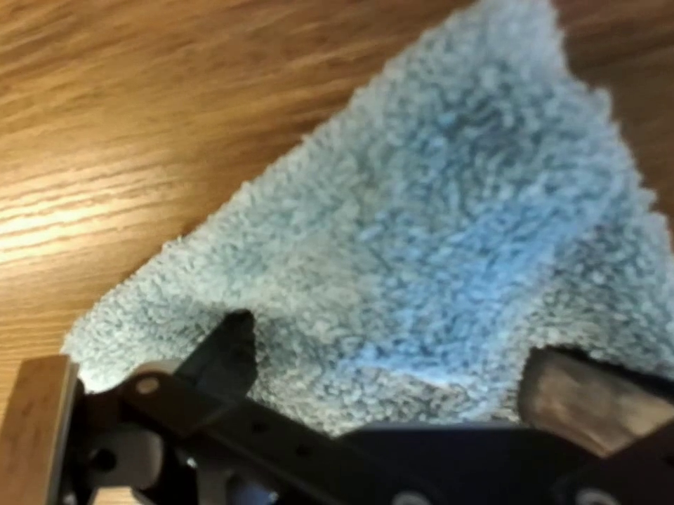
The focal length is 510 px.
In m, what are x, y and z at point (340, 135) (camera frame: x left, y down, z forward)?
(-0.001, -0.026, 0.114)

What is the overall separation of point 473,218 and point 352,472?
0.201ft

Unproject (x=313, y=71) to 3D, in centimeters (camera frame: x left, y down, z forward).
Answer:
(0.5, -3.9, 11.1)

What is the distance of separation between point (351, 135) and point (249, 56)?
28 mm

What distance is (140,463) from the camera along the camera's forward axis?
3.62 inches

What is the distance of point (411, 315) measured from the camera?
0.418 ft

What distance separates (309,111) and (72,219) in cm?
8.0

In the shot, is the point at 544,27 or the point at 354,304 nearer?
the point at 544,27

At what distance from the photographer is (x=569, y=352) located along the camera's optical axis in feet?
0.415

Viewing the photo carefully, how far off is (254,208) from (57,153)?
5.7 cm

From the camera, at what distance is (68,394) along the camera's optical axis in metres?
0.097

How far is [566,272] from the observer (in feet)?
0.398

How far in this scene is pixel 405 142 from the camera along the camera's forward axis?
0.110m

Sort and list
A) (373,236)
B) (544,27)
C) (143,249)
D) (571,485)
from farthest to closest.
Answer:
1. (143,249)
2. (373,236)
3. (544,27)
4. (571,485)

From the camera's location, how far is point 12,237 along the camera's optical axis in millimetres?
154

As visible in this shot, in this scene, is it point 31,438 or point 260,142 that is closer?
point 31,438

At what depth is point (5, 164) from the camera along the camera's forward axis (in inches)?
5.47

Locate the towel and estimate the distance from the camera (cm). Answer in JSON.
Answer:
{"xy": [429, 210], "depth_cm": 11.5}
